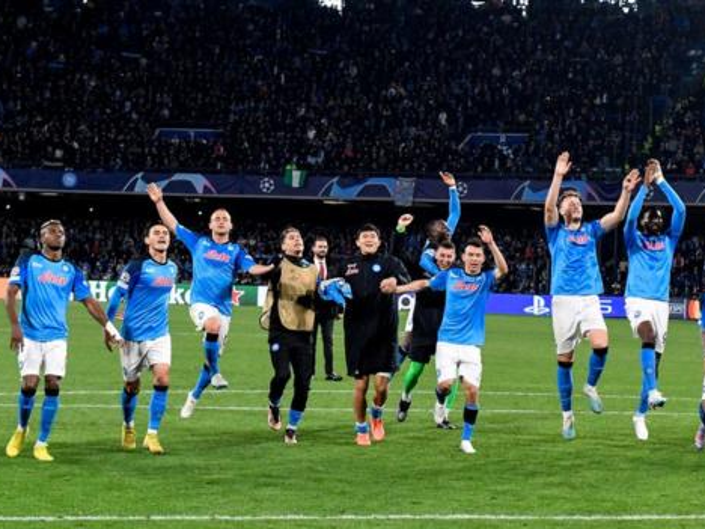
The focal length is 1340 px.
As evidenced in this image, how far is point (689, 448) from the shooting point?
48.4ft

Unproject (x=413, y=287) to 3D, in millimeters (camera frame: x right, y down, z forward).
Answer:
(653, 242, 14328)

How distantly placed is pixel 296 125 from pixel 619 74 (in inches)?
559

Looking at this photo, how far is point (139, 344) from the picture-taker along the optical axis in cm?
1403

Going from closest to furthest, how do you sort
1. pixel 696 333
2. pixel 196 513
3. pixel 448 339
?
pixel 196 513 < pixel 448 339 < pixel 696 333

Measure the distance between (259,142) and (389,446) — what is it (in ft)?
140

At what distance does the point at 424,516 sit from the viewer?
10.4 meters

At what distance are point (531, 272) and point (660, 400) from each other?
126 ft

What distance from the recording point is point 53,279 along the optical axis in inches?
521

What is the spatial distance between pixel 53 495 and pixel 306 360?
4178 millimetres

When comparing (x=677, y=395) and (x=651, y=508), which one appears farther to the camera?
(x=677, y=395)

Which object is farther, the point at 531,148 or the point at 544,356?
the point at 531,148

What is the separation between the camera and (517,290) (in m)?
53.6

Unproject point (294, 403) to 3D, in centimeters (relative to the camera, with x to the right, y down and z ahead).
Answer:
(-64, 153, 1473)

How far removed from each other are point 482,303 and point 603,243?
40424 mm

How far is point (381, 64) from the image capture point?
60.4 metres

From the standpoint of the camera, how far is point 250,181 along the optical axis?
5459cm

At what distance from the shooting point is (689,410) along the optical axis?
18828mm

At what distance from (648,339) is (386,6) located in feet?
166

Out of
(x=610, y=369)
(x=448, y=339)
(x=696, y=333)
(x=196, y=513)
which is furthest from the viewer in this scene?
(x=696, y=333)

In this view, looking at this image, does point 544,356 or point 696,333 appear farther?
point 696,333

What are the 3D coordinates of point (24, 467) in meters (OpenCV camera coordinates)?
(-3.06, 1.90, 12.52)

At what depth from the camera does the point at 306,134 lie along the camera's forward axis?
186ft
